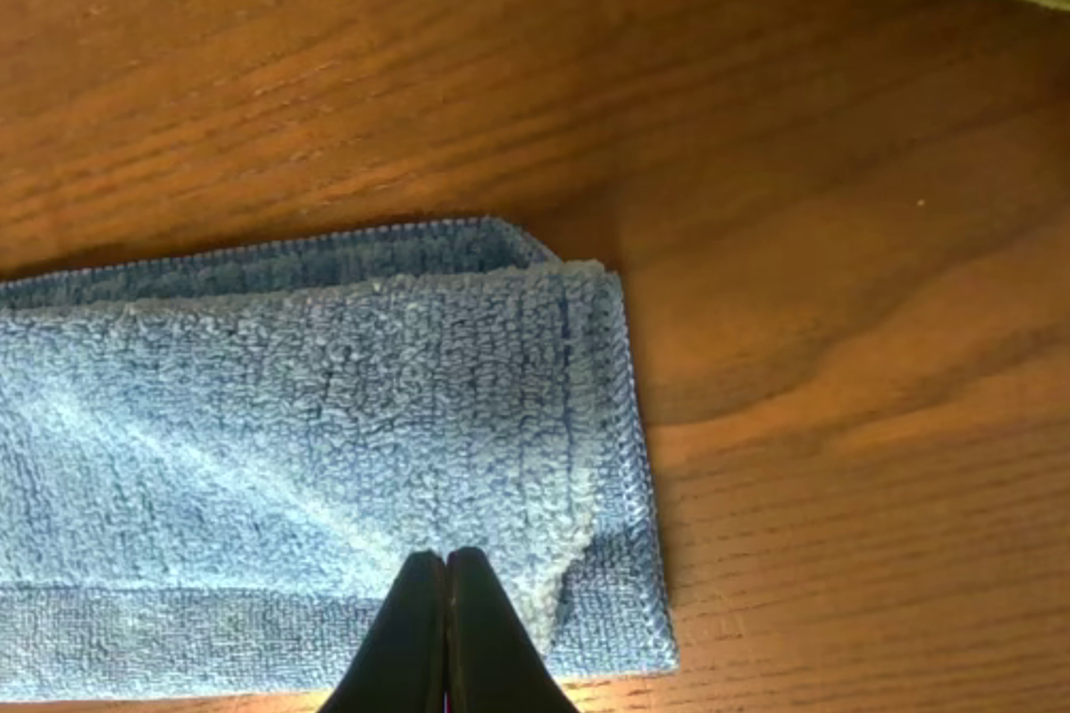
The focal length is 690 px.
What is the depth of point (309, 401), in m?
0.141
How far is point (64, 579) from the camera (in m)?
0.173
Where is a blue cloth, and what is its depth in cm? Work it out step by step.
Pixel: (118, 467)
Edges: (197, 255), (219, 693)
Size in pixels = sqrt((219 - 197)**2 + (693 - 255)**2) = 439 px
Real size ~ 10.9 cm
Distance = focal length * real size / size in pixels = 690 * 10.9 / 439 = 17.1 cm
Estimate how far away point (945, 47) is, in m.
0.136
